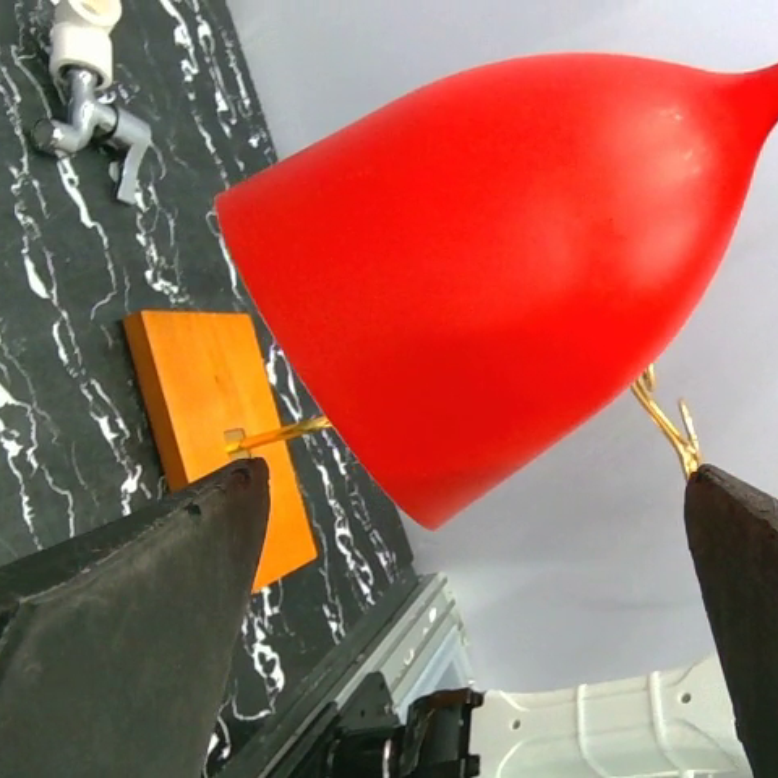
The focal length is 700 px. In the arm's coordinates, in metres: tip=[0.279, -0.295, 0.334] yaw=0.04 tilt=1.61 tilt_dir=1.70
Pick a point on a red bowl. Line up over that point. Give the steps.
Red bowl: pixel (508, 274)
Where the gripper would land: left of the picture
Error right in the picture ≈ -0.039 m (measured parallel to the ground, though from here the point appears right of the landing spot)
Error up in the picture ≈ 0.010 m
Picture right, in the arm's axes = (cos(yaw), sin(yaw)) = (cos(0.04), sin(0.04)) = (0.999, 0.040)
Picture up, in the arm's axes = (-sin(yaw), cos(yaw)) = (-0.040, 0.999)
Move = error right × picture right + error up × picture up = -0.039 × (0.999, 0.040) + 0.010 × (-0.040, 0.999) = (-0.039, 0.008) m
Goal = tip + move = (0.279, -0.295) + (-0.039, 0.008) = (0.240, -0.287) m
Distance to move = √((-0.039)² + 0.008²) = 0.040 m
Lined up already (within 0.02 m)? 0.040 ≥ 0.02, so no
